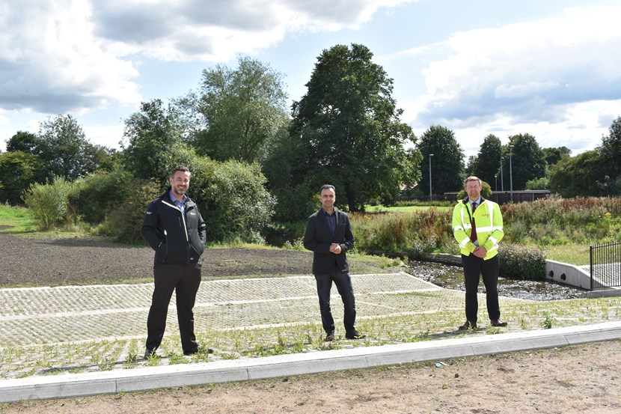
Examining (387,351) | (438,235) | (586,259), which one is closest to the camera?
(387,351)

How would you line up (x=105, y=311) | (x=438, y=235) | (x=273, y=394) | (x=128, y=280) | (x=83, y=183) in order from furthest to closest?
(x=83, y=183) → (x=438, y=235) → (x=128, y=280) → (x=105, y=311) → (x=273, y=394)

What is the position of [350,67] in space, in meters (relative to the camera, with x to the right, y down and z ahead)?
(3.21, -11.17, 47.62)

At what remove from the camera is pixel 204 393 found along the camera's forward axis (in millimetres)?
5168

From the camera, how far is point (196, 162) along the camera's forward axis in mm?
29625

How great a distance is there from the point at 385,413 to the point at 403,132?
46303 mm

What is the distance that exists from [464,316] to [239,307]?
5564 millimetres

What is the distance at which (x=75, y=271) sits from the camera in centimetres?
1652

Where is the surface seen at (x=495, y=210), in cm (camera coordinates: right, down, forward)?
(252, 5, 807)

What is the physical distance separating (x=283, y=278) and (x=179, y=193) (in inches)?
426

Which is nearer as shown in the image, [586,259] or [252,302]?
[252,302]

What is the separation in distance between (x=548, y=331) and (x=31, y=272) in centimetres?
1379

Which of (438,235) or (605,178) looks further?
(605,178)

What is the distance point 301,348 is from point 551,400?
2.64 m

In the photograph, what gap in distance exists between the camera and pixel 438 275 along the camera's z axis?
23578mm

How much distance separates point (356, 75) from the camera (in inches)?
1850

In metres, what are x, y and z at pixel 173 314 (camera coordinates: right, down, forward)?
(-2.84, 2.22, 12.29)

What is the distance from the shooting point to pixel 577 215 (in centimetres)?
3127

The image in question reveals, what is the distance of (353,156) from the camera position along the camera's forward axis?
45875 mm

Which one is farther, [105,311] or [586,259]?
[586,259]

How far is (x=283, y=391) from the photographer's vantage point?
17.0ft

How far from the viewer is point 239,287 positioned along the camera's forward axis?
624 inches

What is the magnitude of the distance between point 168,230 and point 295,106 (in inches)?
1797
